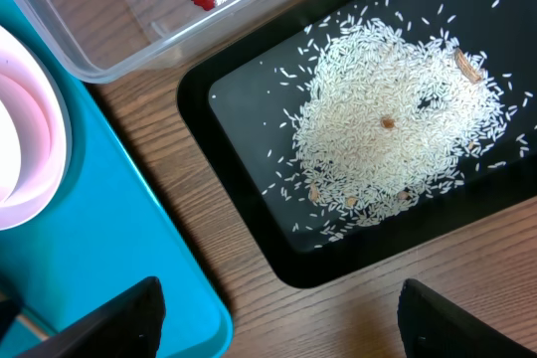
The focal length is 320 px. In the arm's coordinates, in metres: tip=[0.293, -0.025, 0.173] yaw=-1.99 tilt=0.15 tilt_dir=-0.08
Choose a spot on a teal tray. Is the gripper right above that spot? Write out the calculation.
Teal tray: pixel (101, 242)
Where the gripper would land: (291, 157)
Gap right in the image ≈ -0.178 m
Gap up in the image ≈ -0.085 m
Image right, in the arm's axes = (cos(yaw), sin(yaw)) = (cos(-1.99), sin(-1.99)) = (-0.407, -0.913)
Image up, in the arm's axes = (-sin(yaw), cos(yaw)) = (0.913, -0.407)
Move = gap right · image right + gap up · image up = -0.178 · (-0.407, -0.913) + (-0.085) · (0.913, -0.407) = (-0.005, 0.197) m
New position = tip + move = (0.293, -0.025) + (-0.005, 0.197) = (0.288, 0.172) m
Length of the move = √((-0.005)² + 0.197²) = 0.197 m
Lined up (within 0.02 m)? 0.197 ≥ 0.02, so no
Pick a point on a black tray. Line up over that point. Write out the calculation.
Black tray: pixel (226, 102)
Where the gripper would land: (291, 157)
Gap right in the image ≈ -0.054 m
Gap up in the image ≈ 0.045 m
Image right, in the arm's axes = (cos(yaw), sin(yaw)) = (cos(-1.99), sin(-1.99)) = (-0.407, -0.913)
Image up, in the arm's axes = (-sin(yaw), cos(yaw)) = (0.913, -0.407)
Move = gap right · image right + gap up · image up = -0.054 · (-0.407, -0.913) + 0.045 · (0.913, -0.407) = (0.063, 0.031) m
New position = tip + move = (0.293, -0.025) + (0.063, 0.031) = (0.356, 0.006) m
Length of the move = √(0.063² + 0.031²) = 0.070 m
Lined up before the move (within 0.02 m)? 0.070 ≥ 0.02, so no
